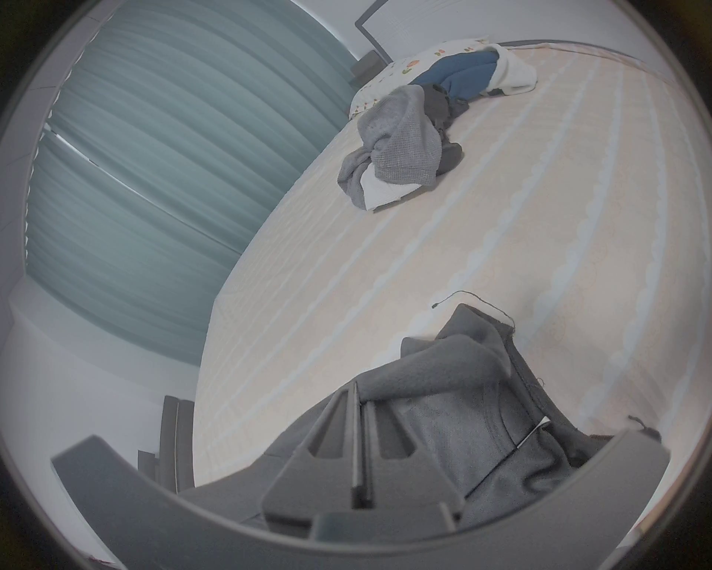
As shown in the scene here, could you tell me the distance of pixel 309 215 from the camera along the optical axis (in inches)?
21.64

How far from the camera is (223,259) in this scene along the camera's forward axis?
1.39 metres

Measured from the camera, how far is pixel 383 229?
0.936 ft

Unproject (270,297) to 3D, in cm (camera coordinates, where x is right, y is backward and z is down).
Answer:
(-22.5, -48.2, 3.2)

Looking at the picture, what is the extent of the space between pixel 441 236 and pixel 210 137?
5.109 feet

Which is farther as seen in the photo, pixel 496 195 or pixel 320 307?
pixel 320 307

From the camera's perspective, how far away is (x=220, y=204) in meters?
1.16

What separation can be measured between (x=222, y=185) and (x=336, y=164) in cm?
102.2

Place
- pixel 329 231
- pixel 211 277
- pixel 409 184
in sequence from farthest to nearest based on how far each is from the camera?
pixel 211 277 → pixel 329 231 → pixel 409 184

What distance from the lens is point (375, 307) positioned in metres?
0.23

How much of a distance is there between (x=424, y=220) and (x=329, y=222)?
24.9 centimetres

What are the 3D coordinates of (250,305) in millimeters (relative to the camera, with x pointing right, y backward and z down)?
(-344, -580, 67)

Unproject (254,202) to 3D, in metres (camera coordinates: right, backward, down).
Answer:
(-0.737, -1.247, -0.607)

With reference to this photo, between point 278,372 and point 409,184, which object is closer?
point 409,184

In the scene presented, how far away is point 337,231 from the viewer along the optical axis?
1.240 ft

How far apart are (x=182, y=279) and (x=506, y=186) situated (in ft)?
6.73

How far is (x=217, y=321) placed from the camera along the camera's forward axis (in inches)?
35.35

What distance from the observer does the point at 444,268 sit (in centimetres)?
19.2

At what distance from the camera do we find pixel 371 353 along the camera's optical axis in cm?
20.7

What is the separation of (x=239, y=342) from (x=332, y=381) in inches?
17.59

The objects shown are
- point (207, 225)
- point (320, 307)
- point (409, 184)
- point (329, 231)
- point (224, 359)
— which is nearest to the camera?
point (409, 184)

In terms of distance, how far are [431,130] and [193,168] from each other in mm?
1531

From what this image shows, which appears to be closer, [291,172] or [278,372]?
[278,372]
